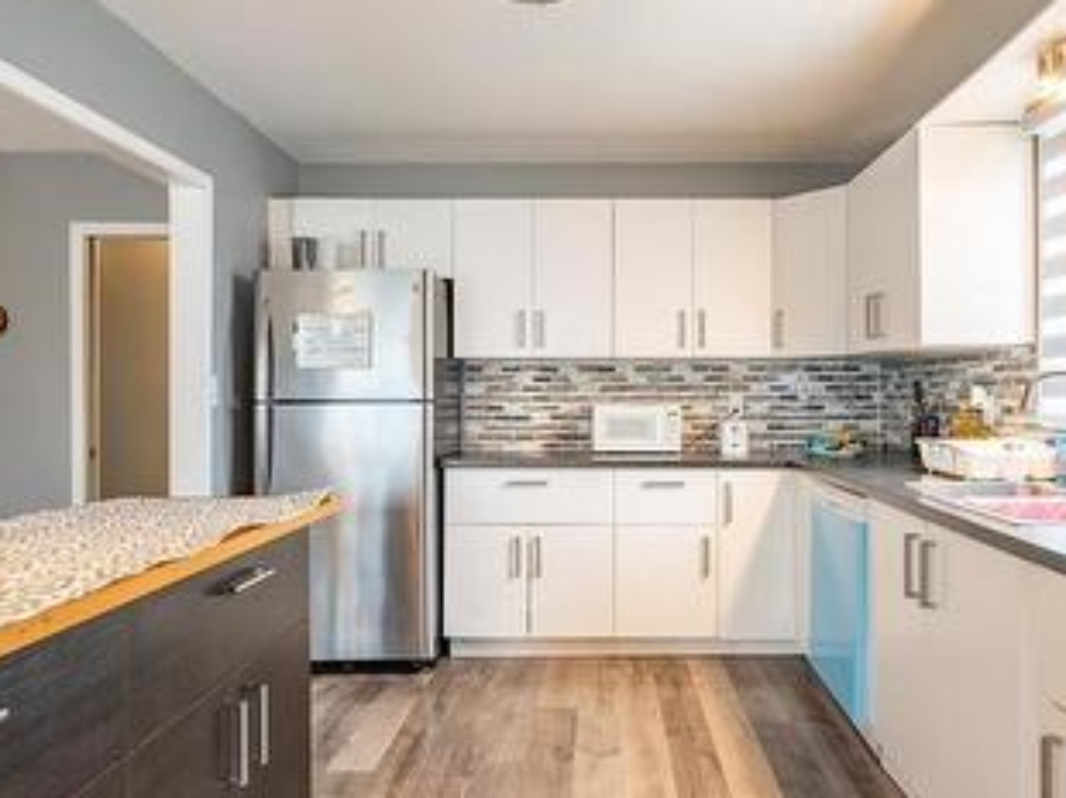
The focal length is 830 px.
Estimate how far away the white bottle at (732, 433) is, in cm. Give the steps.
Edge pixels: (734, 407), (734, 460)
Physical span ≈ 26.1 cm
Span in pixels = 460 - 407 = 53 px
Distance from the camera = focal length · physical span / span in pixels = 830 · 26.1 / 53 = 408.7 cm
